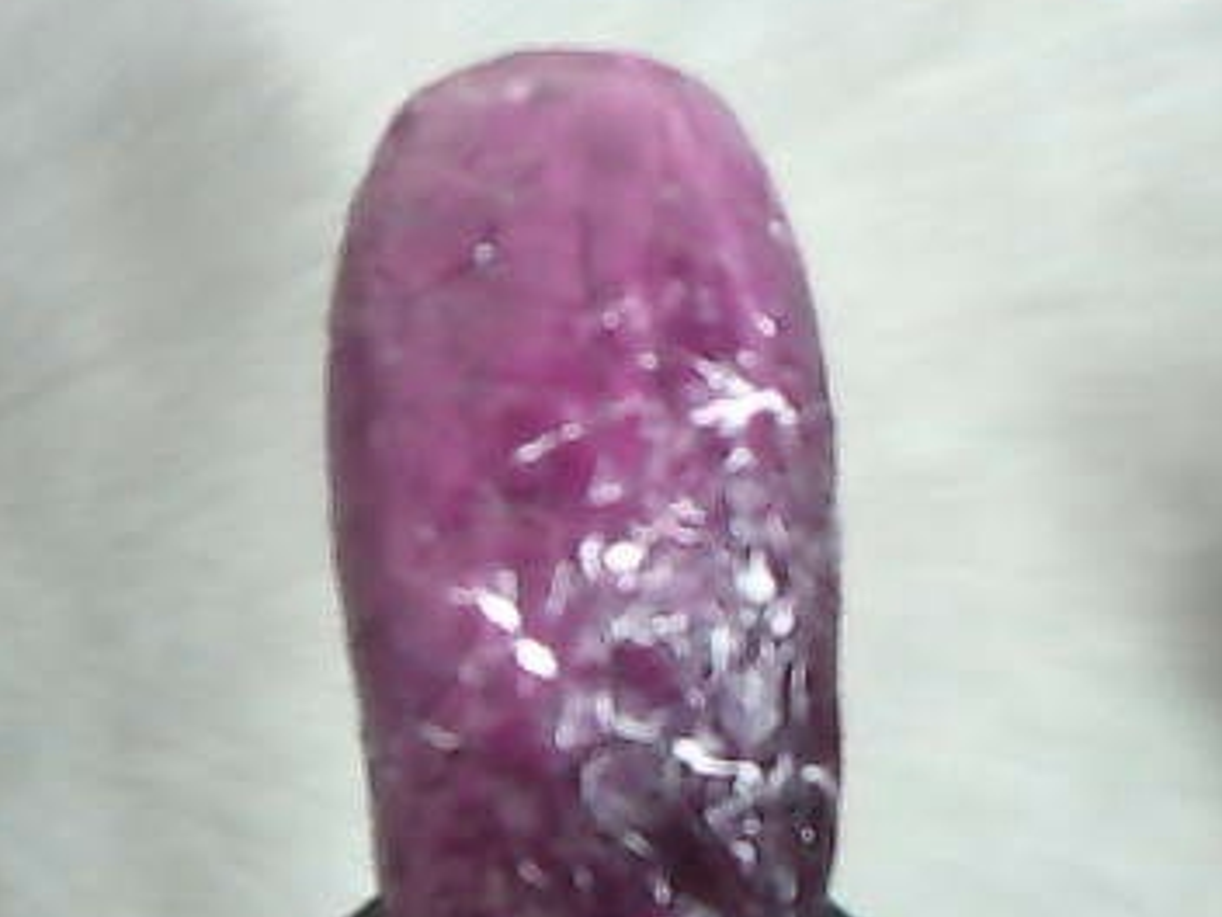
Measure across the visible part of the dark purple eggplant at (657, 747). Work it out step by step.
Actual span: about 3.0 cm
Edge pixels: (366, 759), (837, 741)
Apparent span = sqrt((837 - 366)^2 + (759 - 741)^2) = 471 px
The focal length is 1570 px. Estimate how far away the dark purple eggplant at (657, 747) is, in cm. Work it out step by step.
Distance = focal length * actual span / apparent span = 1570 * 3.0 / 471 = 10.0 cm
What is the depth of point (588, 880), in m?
0.10
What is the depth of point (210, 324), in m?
0.27
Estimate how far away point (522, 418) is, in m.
0.09
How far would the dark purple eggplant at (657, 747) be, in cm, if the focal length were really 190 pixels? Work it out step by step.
Distance = focal length * actual span / apparent span = 190 * 3.0 / 471 = 1.2 cm
